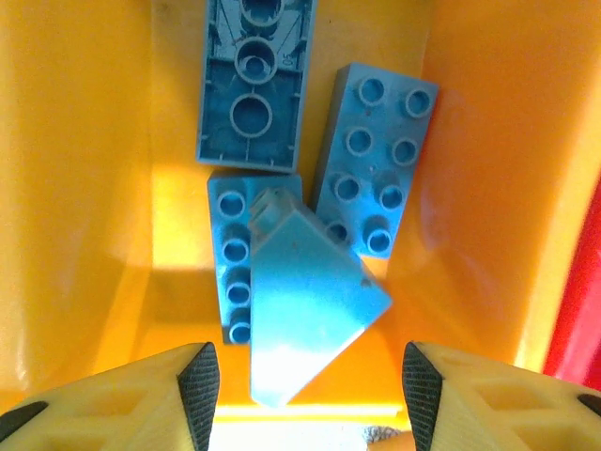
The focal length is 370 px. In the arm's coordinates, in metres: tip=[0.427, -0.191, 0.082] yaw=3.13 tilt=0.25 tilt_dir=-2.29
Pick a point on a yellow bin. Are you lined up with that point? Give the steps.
Yellow bin: pixel (85, 141)
Spot straight below the gripper: (306, 346)
Error right in the picture ≈ -0.051 m
Error up in the picture ≈ 0.055 m
Picture right, in the arm's axes = (cos(yaw), sin(yaw)) = (cos(3.13), sin(3.13)) = (-1.000, 0.012)
Picture up, in the arm's axes = (-sin(yaw), cos(yaw)) = (-0.012, -1.000)
Move = error right × picture right + error up × picture up = -0.051 × (-1.000, 0.012) + 0.055 × (-0.012, -1.000) = (0.050, -0.056) m
New position = tip + move = (0.427, -0.191) + (0.050, -0.056) = (0.477, -0.247) m
Distance to move = √(0.050² + (-0.056)²) = 0.075 m
Lined up (within 0.02 m)? 0.075 ≥ 0.02, so no
